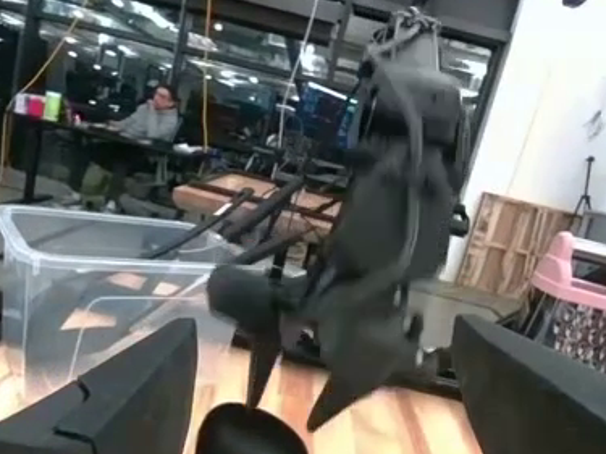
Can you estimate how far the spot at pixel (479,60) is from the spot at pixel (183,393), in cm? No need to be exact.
510 centimeters
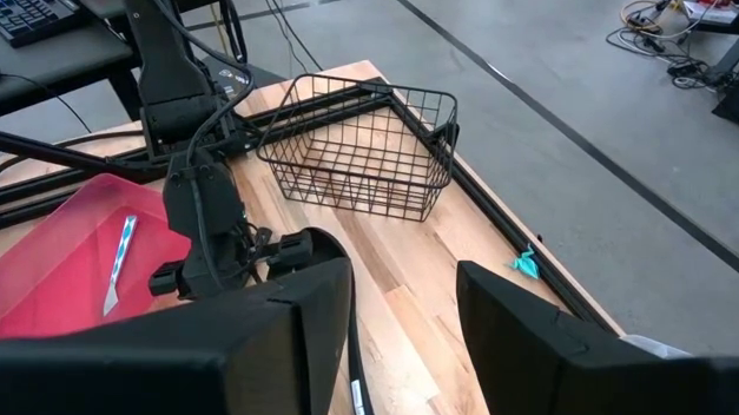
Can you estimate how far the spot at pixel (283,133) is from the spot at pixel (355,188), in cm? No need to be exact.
19 centimeters
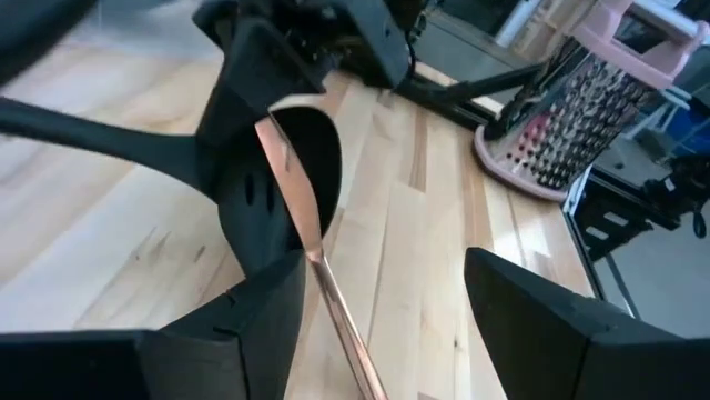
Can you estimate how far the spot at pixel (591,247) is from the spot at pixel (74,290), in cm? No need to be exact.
79 centimeters
